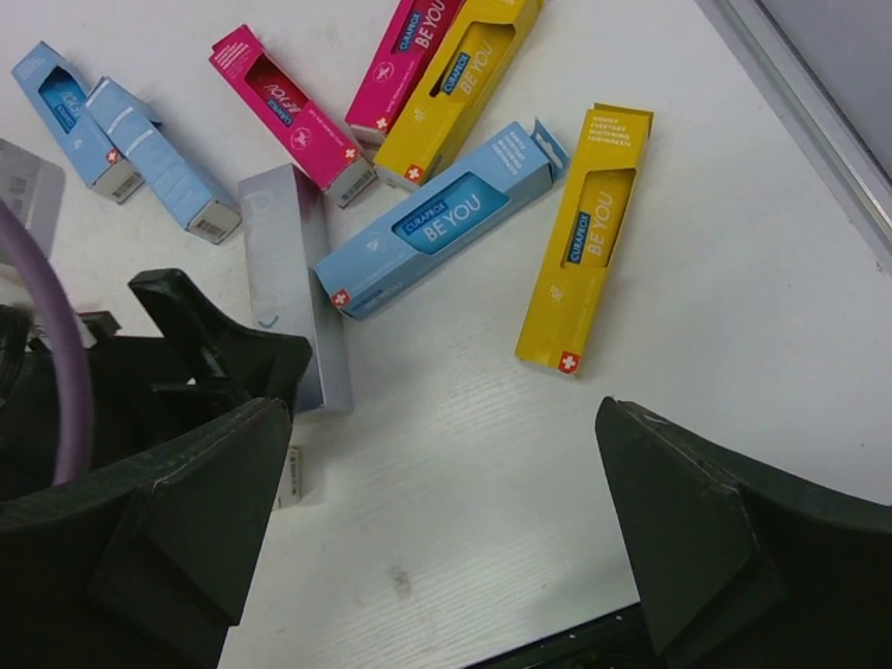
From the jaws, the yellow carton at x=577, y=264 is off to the right as seen in the photo.
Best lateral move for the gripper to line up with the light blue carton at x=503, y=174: right.
